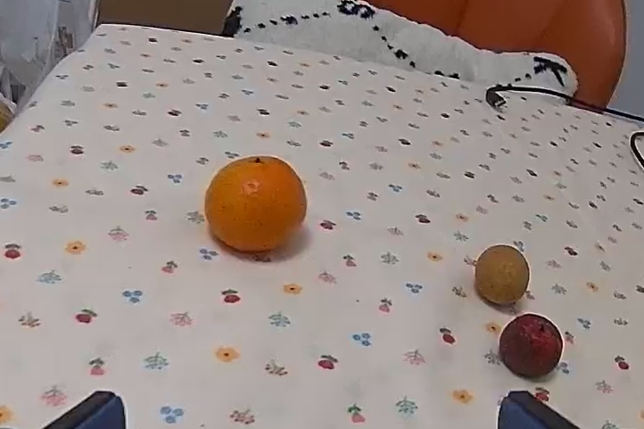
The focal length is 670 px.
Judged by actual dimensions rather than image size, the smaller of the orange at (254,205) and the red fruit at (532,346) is the red fruit.
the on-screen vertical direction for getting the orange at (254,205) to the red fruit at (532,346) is down
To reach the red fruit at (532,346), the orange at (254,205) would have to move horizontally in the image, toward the right.
